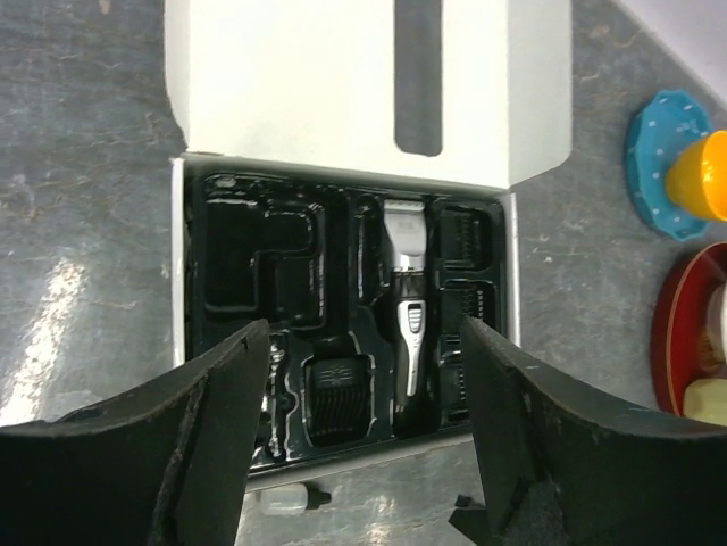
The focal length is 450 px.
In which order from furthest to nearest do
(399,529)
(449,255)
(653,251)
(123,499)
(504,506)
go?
1. (653,251)
2. (399,529)
3. (449,255)
4. (504,506)
5. (123,499)

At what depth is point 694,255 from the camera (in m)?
0.586

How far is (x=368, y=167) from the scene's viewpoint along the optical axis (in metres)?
0.317

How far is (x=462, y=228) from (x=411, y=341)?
105 mm

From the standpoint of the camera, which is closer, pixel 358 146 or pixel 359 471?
pixel 358 146

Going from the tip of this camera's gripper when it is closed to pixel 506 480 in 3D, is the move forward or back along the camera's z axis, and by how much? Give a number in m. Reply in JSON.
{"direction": "back", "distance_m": 0.050}

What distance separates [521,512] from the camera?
0.090 m

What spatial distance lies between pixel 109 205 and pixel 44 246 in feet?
0.150

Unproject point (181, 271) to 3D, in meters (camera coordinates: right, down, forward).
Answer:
(-0.110, -0.002, 0.259)

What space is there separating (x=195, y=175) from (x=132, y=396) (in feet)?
0.695

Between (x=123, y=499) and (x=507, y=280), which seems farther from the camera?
(x=507, y=280)

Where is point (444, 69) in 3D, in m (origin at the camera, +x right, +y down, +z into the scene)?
(0.059, -0.161, 0.349)

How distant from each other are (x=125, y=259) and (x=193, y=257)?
0.065 metres

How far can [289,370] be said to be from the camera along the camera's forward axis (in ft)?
0.979

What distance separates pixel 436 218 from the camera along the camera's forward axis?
36.4cm

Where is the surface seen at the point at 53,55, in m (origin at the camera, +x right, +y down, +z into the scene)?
(-0.203, -0.141, 0.283)

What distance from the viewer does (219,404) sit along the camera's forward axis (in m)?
0.099

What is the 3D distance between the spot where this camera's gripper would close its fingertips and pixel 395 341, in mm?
195

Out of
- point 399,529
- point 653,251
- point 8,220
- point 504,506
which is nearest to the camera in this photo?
point 504,506

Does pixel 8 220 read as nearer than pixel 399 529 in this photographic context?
Yes

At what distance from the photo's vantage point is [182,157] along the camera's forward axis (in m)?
0.264

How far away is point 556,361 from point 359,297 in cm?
28.0

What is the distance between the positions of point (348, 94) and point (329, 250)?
110 mm

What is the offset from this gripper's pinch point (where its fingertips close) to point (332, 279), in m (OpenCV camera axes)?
(-0.026, -0.015, 0.174)

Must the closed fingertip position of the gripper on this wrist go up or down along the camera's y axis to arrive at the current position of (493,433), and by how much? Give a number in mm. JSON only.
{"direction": "down", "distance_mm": 21}

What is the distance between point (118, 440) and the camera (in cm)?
6.0

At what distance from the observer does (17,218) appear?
10.74 inches
